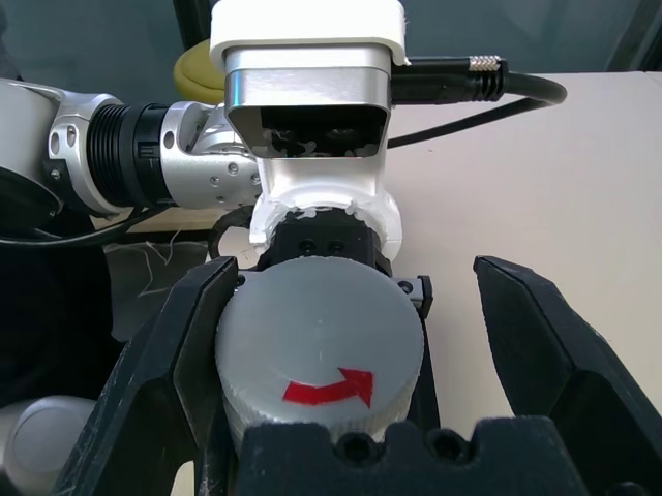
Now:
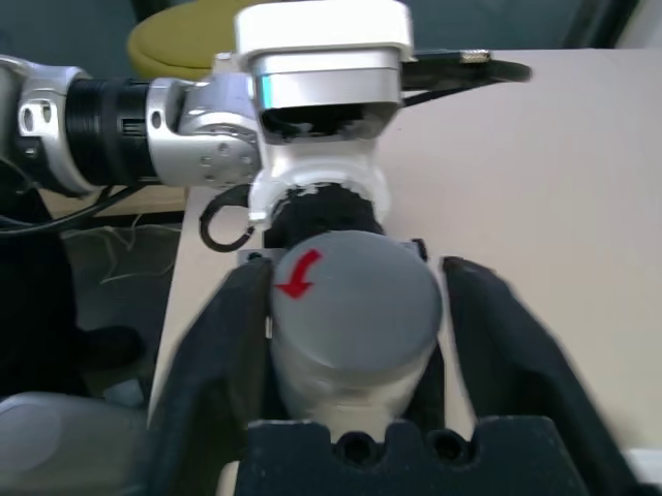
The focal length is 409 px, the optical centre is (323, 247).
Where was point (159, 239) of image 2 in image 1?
[196, 255]
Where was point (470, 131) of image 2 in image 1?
[501, 155]
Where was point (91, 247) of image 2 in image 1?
[131, 261]
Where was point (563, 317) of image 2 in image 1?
hidden
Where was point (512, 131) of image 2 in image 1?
[546, 156]
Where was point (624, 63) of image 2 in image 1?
out of view
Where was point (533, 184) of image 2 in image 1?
[566, 210]
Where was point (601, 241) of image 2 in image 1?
[640, 271]
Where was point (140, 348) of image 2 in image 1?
hidden
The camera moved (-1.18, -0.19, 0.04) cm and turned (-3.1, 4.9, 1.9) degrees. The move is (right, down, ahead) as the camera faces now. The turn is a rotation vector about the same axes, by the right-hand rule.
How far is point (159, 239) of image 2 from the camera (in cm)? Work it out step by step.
Same point in image 1: (196, 255)
Lens distortion: small
With the camera's turn undone = (196, 255) rotated by (3.1, -4.9, -1.9) degrees = (156, 238)
Parallax in x = 156 − 159 = -3 px, too small to triangulate
Estimated depth ≈ 118.1 cm
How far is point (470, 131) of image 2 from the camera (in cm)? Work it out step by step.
Same point in image 1: (501, 155)
Lens distortion: small
With the camera's turn undone = (501, 155) rotated by (3.1, -4.9, -1.9) degrees = (460, 130)
Parallax in x = 460 − 470 = -10 px
Pixels from centre = 460 − 323 = 137 px
Depth = (focal length × move right − pixels from centre × move ahead) / parallax = (409 × (-1.18) − 137 × 0.04) / (-10) = (-482.62 − 5.48) / (-10) = -488.1 / (-10) = 48.8 cm
